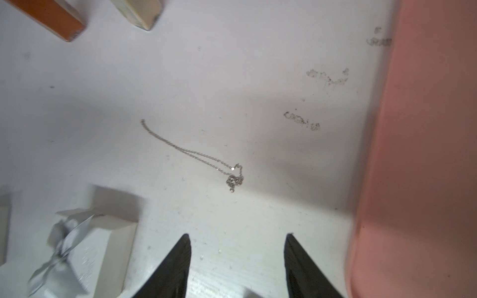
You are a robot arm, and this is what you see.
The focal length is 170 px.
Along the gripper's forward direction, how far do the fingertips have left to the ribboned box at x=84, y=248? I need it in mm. 40 mm.
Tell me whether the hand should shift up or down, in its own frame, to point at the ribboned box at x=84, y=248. Down.
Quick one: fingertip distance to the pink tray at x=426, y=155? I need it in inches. 7.2 in.
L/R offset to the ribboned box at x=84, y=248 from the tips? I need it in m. 0.148 m left.
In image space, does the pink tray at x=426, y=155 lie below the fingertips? No.
